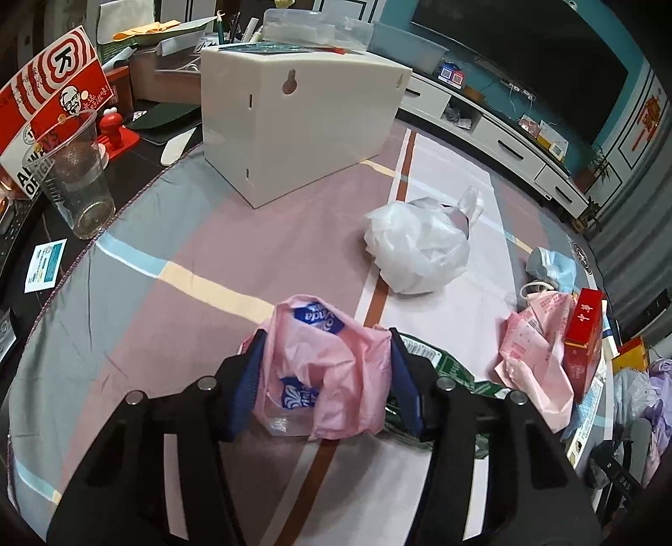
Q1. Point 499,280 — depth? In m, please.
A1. That's 0.219 meters.

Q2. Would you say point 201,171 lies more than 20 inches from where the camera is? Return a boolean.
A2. False

